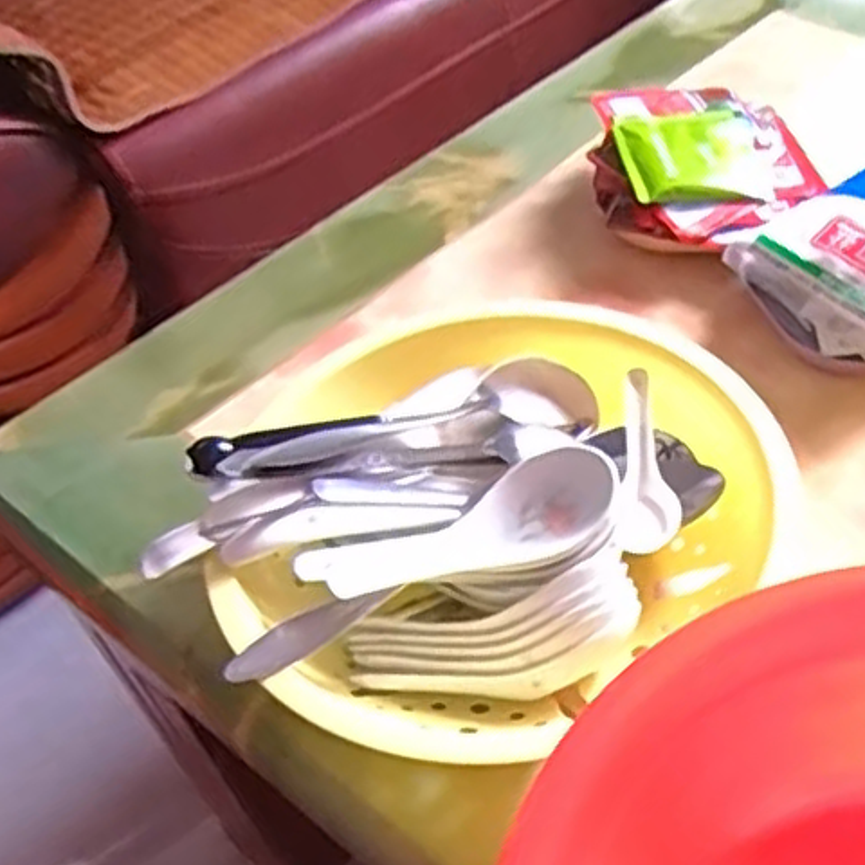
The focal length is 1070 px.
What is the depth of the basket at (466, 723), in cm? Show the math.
Edge pixels: (204, 558), (793, 558)
Actual size: about 27.6 cm
Size in the image = 793 - 204 = 589 px
Distance = focal length * actual size / size in the image = 1070 * 27.6 / 589 = 50.1 cm
